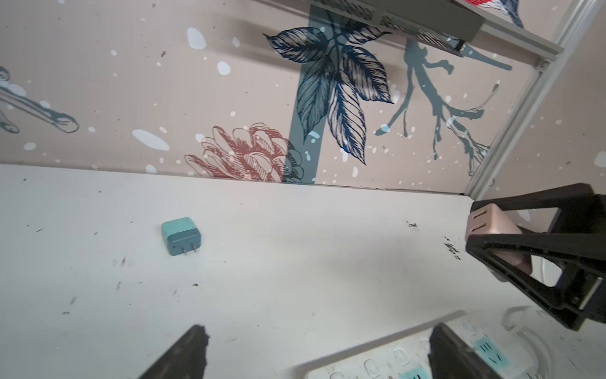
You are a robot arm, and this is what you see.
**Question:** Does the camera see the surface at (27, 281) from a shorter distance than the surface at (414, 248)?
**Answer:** yep

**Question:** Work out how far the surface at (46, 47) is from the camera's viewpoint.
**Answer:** Roughly 0.427 meters from the viewpoint.

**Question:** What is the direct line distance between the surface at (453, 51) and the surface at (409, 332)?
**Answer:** Approximately 0.454 meters.

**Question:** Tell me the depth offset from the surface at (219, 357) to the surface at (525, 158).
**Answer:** 0.425 meters more distance.

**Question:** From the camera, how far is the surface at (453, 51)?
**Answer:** Approximately 0.454 meters.

